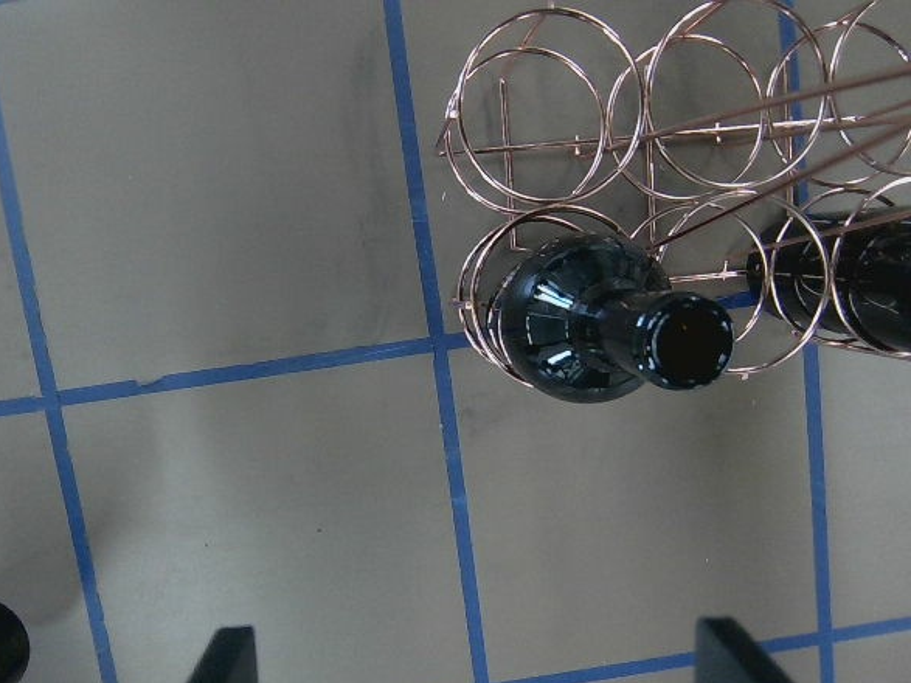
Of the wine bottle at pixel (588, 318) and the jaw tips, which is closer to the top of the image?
the wine bottle at pixel (588, 318)
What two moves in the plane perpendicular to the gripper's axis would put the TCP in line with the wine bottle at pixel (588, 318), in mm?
right: 49 mm and up: 69 mm
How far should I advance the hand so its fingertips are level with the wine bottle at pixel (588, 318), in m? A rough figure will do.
~0.11 m
